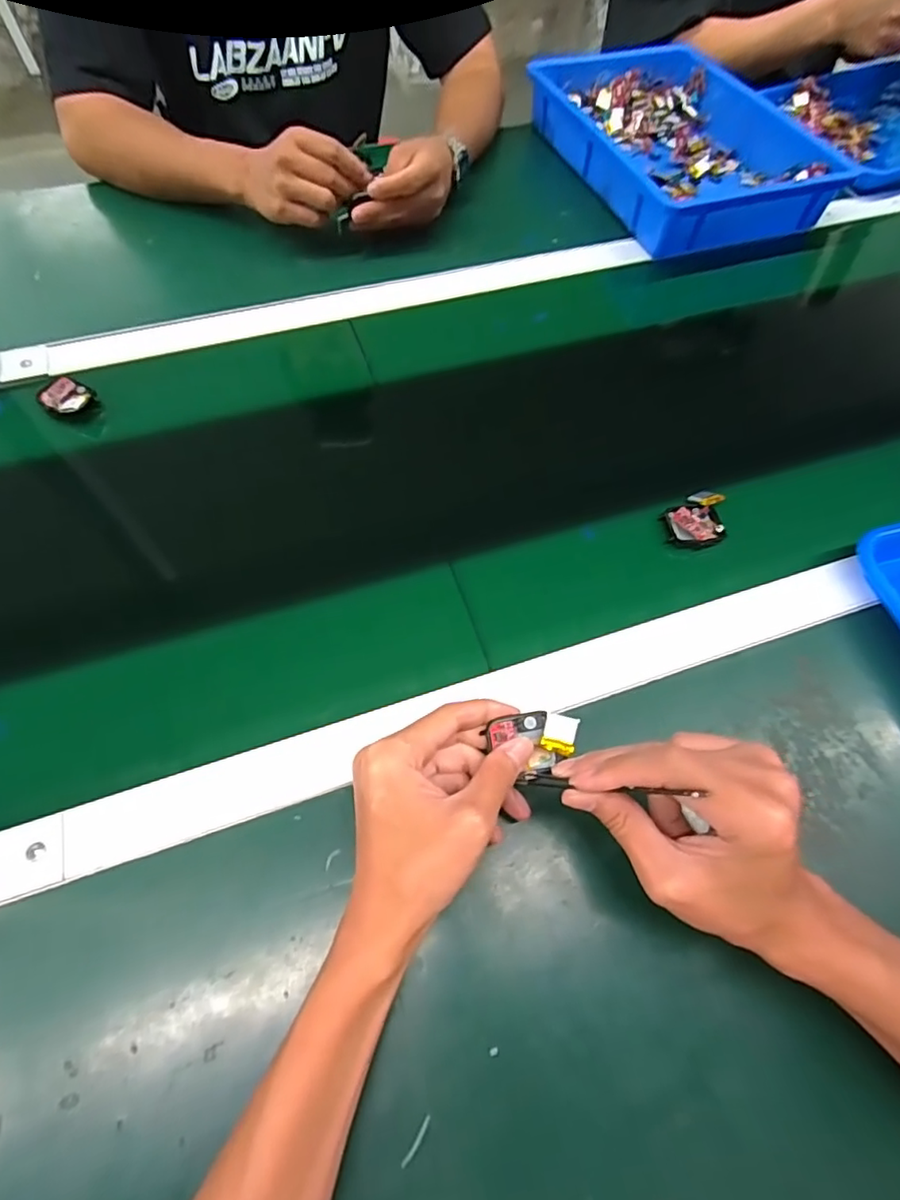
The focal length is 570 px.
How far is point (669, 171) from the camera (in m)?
0.67
